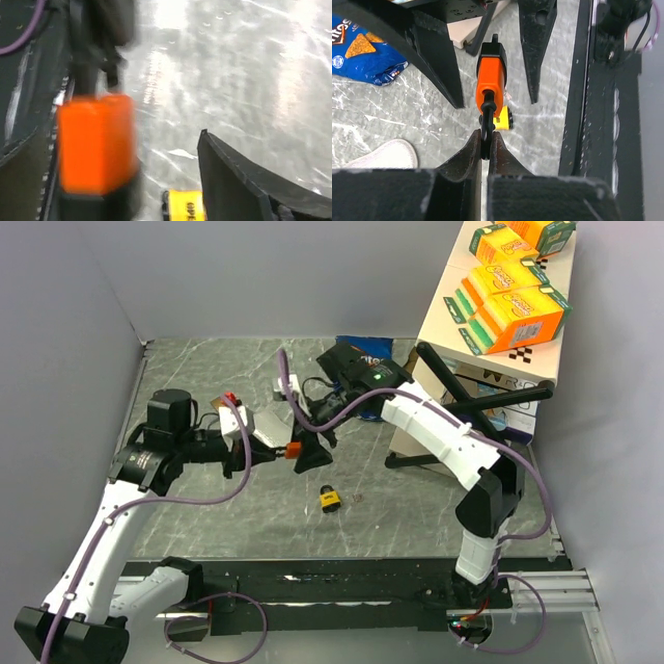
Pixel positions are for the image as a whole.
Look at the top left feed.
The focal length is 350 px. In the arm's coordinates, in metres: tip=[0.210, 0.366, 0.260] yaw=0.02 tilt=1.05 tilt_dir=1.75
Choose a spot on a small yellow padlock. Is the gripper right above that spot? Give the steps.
Small yellow padlock: pixel (185, 213)
Spot straight below the gripper: (120, 140)
Error right in the image ≈ -0.001 m
Error up in the image ≈ -0.065 m
Image right, in the arm's axes = (cos(yaw), sin(yaw)) = (cos(0.02), sin(0.02)) = (1.000, 0.020)
Image up, in the arm's axes = (-sin(yaw), cos(yaw)) = (-0.020, 1.000)
Move = error right × image right + error up × image up = -0.001 × (1.000, 0.020) + (-0.065) × (-0.020, 1.000) = (0.000, -0.065) m
Goal = tip + move = (0.210, 0.366) + (0.000, -0.065) = (0.210, 0.301) m
Length of the move = √(0.000² + (-0.065)²) = 0.065 m
Lined up (within 0.02 m)? 0.065 ≥ 0.02, so no
